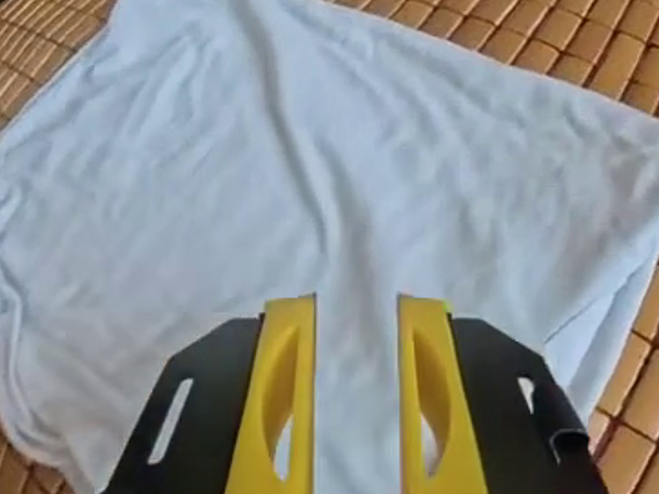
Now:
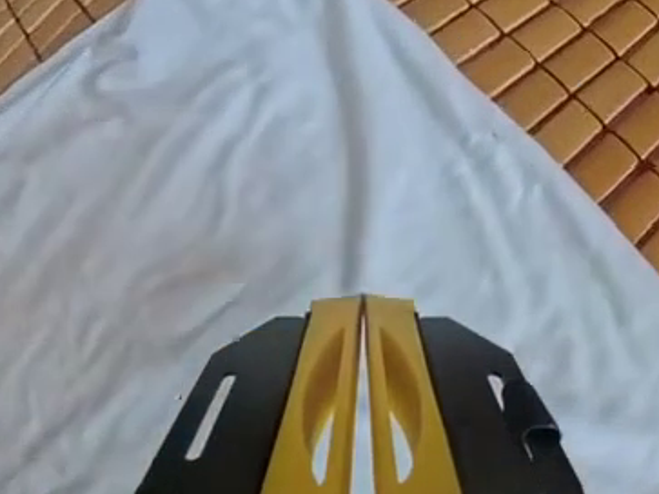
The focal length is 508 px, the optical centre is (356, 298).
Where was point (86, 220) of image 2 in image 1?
[98, 154]
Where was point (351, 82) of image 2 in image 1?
[260, 29]
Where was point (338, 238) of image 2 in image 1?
[270, 105]
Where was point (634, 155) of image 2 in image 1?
[457, 14]
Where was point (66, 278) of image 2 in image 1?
[88, 191]
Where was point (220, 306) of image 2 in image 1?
[200, 165]
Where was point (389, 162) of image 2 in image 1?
[293, 59]
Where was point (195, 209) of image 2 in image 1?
[174, 121]
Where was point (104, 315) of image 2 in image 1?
[119, 200]
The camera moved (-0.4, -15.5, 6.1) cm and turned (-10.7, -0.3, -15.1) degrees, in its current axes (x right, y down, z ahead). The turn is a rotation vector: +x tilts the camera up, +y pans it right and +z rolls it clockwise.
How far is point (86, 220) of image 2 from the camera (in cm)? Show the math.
In image 1: (98, 154)
Lens distortion: too large to triangulate
Depth ~ 21.9 cm
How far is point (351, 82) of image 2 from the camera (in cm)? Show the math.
In image 1: (260, 29)
Lens distortion: too large to triangulate
Depth ~ 21.9 cm
